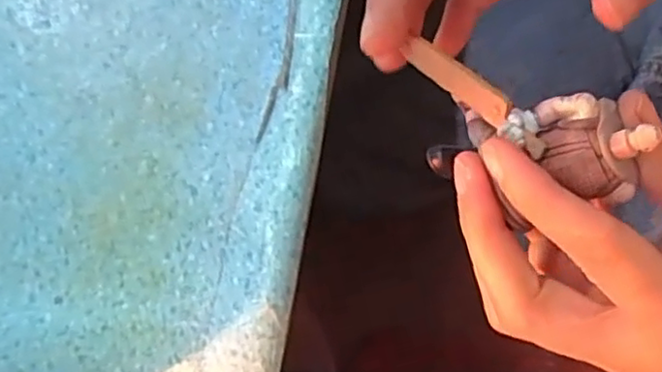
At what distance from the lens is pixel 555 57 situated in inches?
16.91

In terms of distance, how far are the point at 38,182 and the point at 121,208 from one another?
3.5cm

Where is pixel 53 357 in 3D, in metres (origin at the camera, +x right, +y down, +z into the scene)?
(-0.099, 0.063, 0.269)

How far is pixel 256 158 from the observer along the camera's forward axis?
272mm

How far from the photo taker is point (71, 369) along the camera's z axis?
0.878 feet

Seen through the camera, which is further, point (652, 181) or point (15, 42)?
point (15, 42)

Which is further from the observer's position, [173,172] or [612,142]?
[173,172]

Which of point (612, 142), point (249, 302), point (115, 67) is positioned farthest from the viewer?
point (115, 67)

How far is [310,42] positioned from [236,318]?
0.11m

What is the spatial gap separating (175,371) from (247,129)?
9.4 centimetres

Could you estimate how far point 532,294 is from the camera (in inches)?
6.96

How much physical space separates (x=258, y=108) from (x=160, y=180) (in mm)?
47

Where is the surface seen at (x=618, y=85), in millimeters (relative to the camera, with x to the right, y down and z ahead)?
(192, -67, 422)

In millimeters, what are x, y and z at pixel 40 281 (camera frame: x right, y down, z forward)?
(-107, 36, 278)

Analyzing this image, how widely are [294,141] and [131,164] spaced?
0.06 m

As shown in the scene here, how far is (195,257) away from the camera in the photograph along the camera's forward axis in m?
0.27

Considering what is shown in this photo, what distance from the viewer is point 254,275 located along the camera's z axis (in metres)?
0.26

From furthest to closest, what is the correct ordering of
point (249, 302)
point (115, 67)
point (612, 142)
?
point (115, 67)
point (249, 302)
point (612, 142)

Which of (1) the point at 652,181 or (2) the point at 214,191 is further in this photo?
(2) the point at 214,191

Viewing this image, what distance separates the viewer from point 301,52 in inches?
10.91

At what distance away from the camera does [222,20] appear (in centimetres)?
28.7

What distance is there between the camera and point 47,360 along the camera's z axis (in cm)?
27.0

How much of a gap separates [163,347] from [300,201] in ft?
0.24
